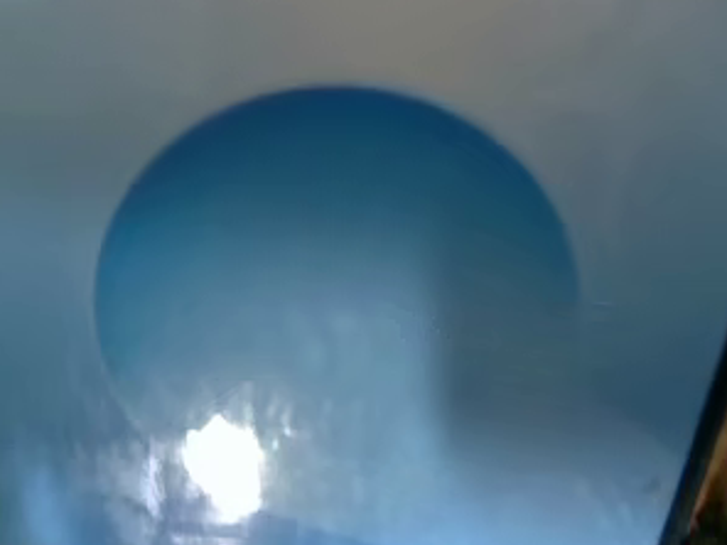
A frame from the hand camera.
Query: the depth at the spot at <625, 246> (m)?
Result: It's 0.072 m away.
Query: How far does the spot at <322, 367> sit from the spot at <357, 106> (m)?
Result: Around 0.025 m, point to point.
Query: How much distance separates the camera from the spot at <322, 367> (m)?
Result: 0.075 m or so.
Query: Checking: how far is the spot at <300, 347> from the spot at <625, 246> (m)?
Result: approx 0.030 m
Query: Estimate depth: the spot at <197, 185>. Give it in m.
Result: The depth is 0.067 m.
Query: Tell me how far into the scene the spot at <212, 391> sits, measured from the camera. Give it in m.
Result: Its depth is about 0.076 m.
